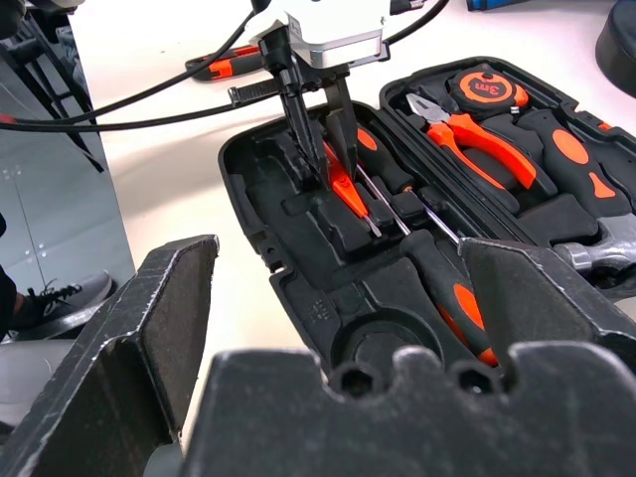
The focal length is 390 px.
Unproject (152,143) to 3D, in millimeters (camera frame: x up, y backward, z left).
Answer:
(85, -362, 148)

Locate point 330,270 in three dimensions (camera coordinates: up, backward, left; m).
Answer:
(-0.023, -0.260, -0.011)

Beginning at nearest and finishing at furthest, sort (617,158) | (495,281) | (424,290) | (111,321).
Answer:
(111,321)
(495,281)
(424,290)
(617,158)

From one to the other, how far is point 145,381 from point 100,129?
365 mm

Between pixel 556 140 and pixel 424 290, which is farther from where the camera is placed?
pixel 556 140

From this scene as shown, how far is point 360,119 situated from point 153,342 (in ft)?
1.027

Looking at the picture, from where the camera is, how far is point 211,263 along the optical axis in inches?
3.83

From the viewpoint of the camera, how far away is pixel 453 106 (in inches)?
13.44

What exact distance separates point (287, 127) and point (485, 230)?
0.176 metres

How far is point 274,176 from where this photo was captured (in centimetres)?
31.8

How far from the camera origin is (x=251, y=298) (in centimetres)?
25.5

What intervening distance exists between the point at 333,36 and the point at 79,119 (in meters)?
0.262

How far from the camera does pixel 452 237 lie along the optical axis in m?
0.260

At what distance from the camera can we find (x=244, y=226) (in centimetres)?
26.2

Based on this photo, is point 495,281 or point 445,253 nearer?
point 495,281

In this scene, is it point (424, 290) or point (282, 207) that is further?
point (282, 207)

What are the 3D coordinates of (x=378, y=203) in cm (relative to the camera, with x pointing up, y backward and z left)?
(2.3, -27.5, -4.5)

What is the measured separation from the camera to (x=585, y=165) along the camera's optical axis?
0.282 meters

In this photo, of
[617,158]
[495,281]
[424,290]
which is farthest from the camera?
[617,158]

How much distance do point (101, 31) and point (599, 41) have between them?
59.5 cm

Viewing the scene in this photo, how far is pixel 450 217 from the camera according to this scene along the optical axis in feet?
0.884

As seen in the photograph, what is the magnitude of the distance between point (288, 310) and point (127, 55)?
1.384 feet

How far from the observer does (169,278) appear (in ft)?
0.227
